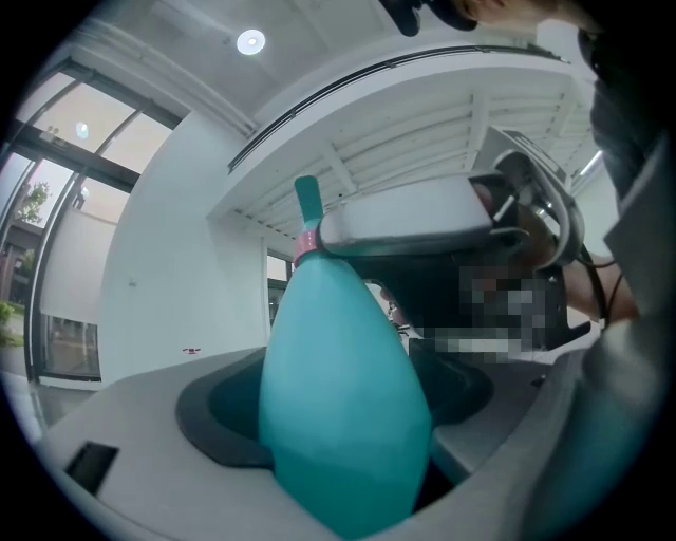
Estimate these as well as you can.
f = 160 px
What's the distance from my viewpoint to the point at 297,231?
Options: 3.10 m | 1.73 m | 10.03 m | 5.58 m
3.10 m
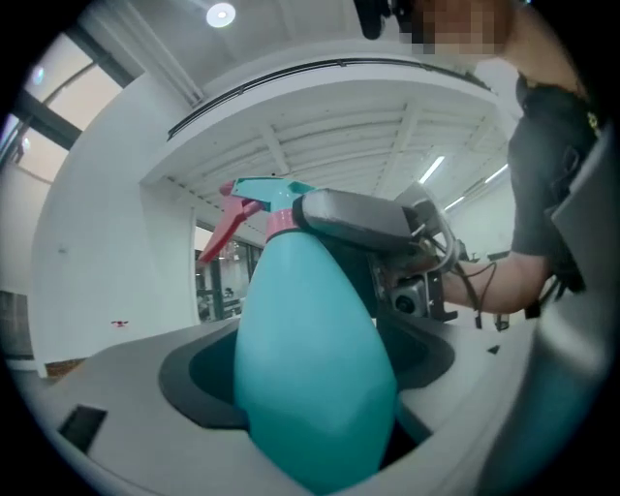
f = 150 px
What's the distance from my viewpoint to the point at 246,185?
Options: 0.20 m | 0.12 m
0.12 m
